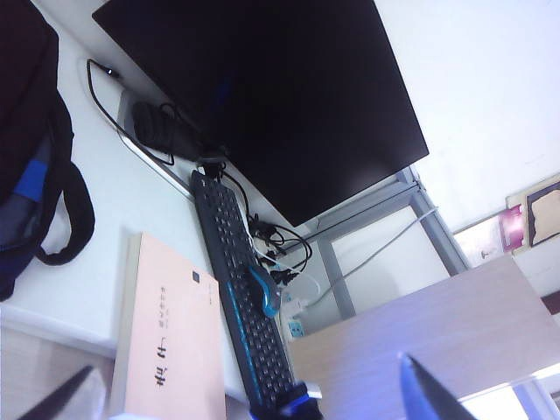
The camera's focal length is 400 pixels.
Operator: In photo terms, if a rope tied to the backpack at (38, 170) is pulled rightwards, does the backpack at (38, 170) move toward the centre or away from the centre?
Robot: Toward the centre
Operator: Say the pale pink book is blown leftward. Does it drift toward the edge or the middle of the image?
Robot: The edge
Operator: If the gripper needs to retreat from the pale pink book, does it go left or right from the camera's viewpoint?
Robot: Right
